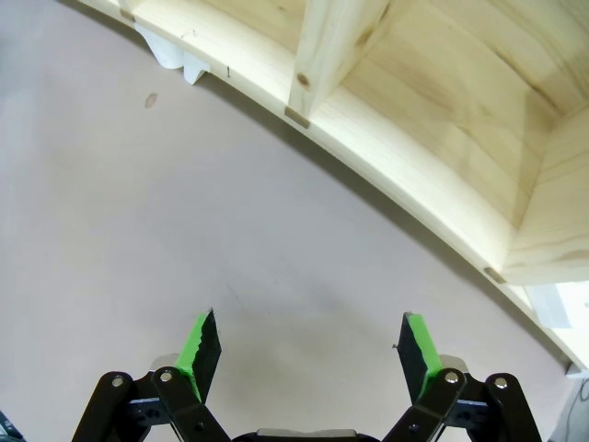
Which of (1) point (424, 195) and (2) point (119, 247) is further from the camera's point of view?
(2) point (119, 247)

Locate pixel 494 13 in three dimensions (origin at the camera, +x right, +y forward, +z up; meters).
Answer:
(0.171, 0.204, 0.185)

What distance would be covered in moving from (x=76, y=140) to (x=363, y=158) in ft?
0.874

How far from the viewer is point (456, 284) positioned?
28.4cm

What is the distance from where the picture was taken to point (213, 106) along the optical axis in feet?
0.941

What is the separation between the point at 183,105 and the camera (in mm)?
284

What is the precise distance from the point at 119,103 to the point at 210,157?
116 mm

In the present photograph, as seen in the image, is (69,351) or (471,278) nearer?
(69,351)

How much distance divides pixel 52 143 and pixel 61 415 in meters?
0.267

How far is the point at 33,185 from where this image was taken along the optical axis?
10.03 inches

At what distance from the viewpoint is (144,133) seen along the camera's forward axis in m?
0.276

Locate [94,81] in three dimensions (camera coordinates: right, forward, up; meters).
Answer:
(-0.210, 0.279, 0.155)

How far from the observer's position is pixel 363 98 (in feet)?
0.735

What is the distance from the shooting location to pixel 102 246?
0.255m

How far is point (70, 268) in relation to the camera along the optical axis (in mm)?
248

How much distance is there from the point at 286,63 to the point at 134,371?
274 millimetres

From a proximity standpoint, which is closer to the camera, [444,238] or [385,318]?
[444,238]

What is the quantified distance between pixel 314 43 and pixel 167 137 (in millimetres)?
178

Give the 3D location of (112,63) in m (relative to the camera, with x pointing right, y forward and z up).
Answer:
(-0.193, 0.285, 0.176)

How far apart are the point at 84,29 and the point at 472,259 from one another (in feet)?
1.556

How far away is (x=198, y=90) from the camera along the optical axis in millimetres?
288
